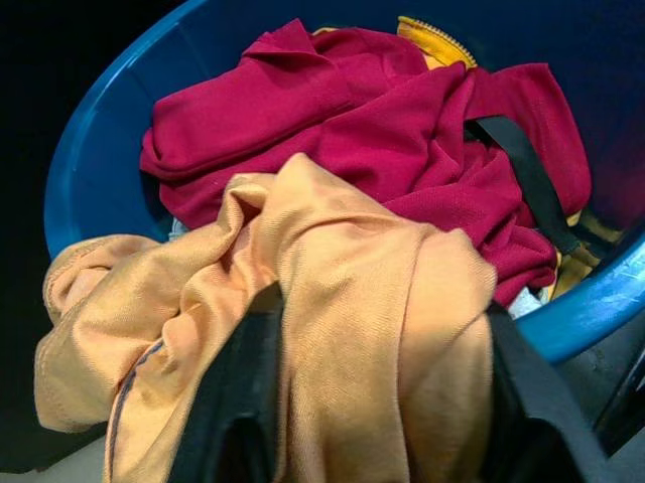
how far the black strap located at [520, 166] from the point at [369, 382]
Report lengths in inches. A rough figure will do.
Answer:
8 inches
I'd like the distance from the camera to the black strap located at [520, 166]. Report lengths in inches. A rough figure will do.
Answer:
9 inches
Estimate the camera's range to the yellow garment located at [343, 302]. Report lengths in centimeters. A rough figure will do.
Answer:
8 centimeters
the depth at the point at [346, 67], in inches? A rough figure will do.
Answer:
10 inches
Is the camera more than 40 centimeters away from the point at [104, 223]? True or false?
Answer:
false
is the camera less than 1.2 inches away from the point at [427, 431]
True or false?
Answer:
false
